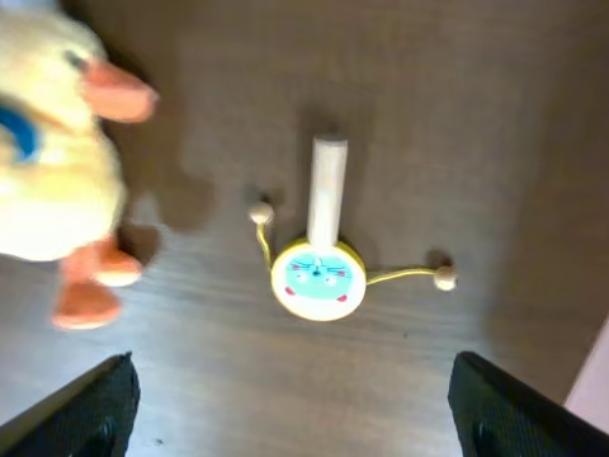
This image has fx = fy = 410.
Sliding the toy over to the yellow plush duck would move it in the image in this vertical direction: up.
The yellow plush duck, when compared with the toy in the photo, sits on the left.
